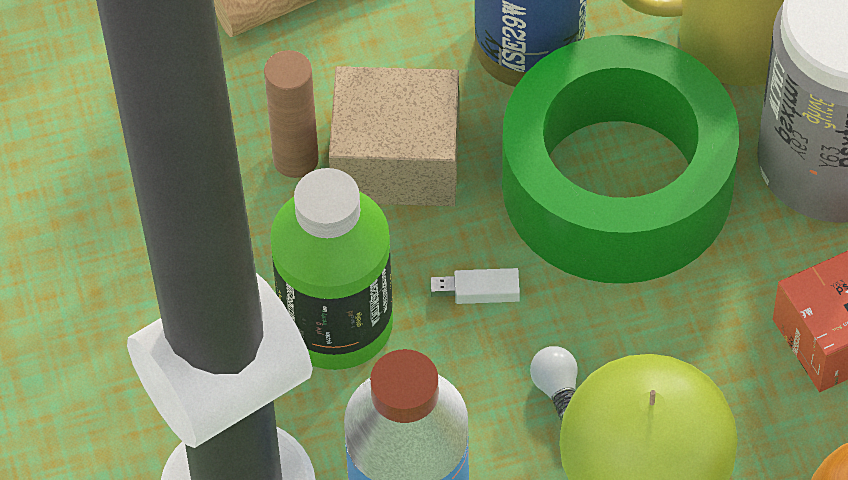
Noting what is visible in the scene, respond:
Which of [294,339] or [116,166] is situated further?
[116,166]

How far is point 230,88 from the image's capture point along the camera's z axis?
1.67 metres

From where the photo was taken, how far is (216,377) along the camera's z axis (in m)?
1.38

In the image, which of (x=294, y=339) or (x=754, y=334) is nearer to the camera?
(x=294, y=339)

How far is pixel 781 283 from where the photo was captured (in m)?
1.56

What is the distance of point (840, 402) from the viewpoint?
1565 millimetres

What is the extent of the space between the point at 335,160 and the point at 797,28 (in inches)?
9.32

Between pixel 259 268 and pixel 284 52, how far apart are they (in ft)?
0.36

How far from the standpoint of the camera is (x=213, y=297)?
132.9cm

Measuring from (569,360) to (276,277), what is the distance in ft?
0.48

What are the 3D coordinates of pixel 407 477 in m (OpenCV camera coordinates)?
(-0.007, 0.106, 1.449)

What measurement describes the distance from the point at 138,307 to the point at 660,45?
0.29 metres

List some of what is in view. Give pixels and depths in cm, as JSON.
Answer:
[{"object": "cylinder", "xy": [291, 113], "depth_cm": 158.6}]

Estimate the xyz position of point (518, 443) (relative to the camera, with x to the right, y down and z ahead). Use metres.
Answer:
(0.045, 0.097, 1.556)

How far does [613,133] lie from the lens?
5.404 feet

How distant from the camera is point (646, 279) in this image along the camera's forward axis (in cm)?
160.0

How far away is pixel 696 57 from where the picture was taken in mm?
1660

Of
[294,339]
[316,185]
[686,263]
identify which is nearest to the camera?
[294,339]
